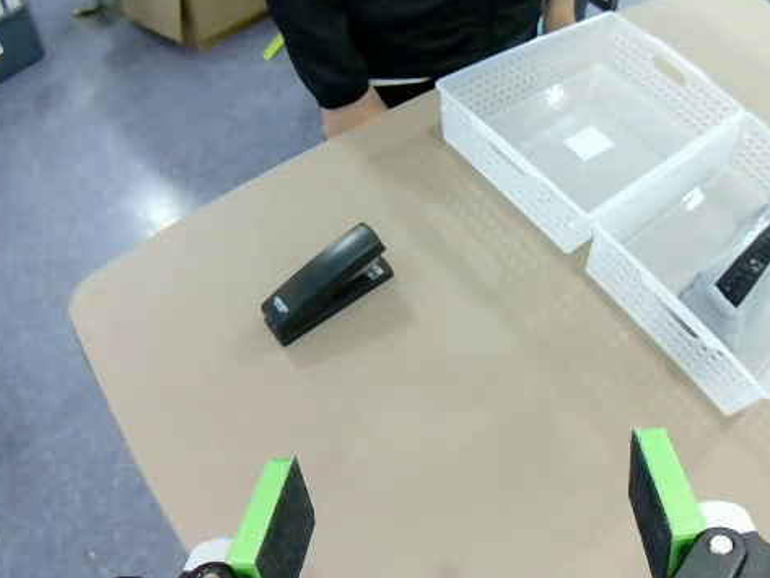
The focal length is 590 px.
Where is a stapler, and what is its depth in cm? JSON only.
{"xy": [326, 284], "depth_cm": 47.4}
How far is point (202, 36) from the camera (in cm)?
205.8
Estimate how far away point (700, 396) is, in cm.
48.6
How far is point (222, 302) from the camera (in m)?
0.513
